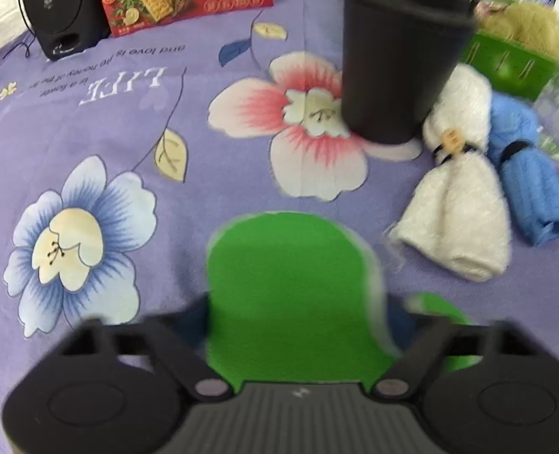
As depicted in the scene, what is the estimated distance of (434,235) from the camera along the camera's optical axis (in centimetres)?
14.3

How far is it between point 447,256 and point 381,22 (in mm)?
126

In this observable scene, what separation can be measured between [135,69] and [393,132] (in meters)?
0.26

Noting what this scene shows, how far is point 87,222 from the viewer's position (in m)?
0.18

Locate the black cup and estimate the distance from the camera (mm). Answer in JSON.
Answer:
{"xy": [401, 56], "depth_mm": 140}

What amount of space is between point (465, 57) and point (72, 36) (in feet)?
1.63

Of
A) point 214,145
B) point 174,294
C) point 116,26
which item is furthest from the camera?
point 116,26

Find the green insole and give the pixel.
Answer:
(294, 287)

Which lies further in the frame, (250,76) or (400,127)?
(250,76)

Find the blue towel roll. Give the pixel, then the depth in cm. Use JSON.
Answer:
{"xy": [534, 184], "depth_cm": 15.0}

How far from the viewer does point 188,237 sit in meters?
0.17

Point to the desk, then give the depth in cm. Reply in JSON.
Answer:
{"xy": [129, 122], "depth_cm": 22.3}

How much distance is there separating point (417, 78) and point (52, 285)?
0.839ft

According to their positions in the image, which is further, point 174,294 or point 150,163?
point 150,163

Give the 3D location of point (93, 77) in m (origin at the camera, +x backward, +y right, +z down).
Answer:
(-0.269, -0.212, -0.164)

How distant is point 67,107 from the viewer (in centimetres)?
24.7

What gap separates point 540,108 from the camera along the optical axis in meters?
0.20

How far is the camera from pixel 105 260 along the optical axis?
165 millimetres

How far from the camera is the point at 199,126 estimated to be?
0.705 feet

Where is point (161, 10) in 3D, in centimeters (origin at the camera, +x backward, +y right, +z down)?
(-30.7, -16.1, -27.9)

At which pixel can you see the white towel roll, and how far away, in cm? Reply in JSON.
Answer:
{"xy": [459, 188], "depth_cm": 14.8}

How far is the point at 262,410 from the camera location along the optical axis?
0.169 feet
